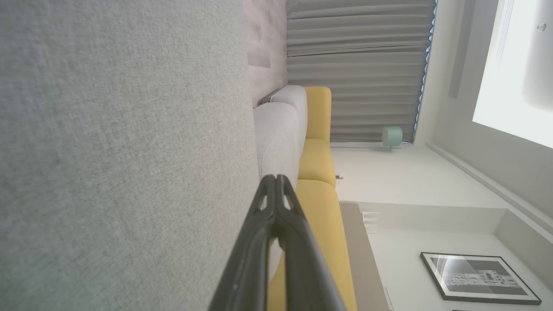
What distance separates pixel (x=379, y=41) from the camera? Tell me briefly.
Roughly 3.1 m.

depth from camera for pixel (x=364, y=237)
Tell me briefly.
Looks like 1.5 m.

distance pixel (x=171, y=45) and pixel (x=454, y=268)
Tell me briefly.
Straight line: 2.1 m.

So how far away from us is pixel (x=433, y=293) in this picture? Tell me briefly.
About 1.3 m from the camera.

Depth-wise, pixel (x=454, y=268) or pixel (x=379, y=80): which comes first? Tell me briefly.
Closer: pixel (x=454, y=268)

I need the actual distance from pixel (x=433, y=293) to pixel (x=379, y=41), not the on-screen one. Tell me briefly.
Somewhere around 3.1 m.

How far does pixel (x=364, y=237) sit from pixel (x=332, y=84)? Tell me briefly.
It comes to 2.4 m.

